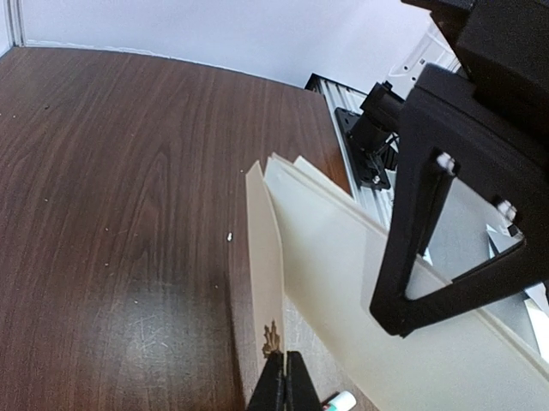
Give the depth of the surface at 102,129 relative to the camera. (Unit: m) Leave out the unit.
0.331

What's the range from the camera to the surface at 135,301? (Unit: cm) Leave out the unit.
24.1

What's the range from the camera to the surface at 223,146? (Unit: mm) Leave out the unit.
389

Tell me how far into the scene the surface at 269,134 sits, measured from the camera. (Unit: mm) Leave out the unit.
438

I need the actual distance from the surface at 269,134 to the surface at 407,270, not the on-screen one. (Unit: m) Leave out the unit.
0.380

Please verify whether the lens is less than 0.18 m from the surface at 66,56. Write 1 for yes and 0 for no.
0

